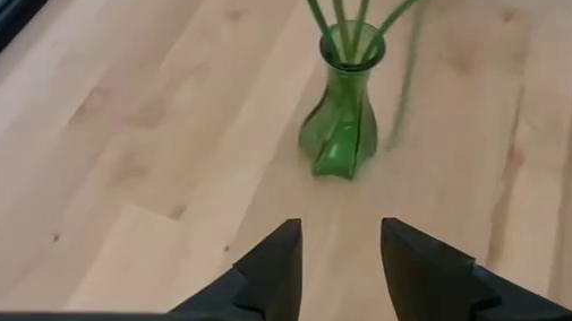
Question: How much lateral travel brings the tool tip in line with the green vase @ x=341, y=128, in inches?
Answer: right 0.6 in

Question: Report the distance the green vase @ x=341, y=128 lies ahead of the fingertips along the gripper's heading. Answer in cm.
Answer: 16.0 cm

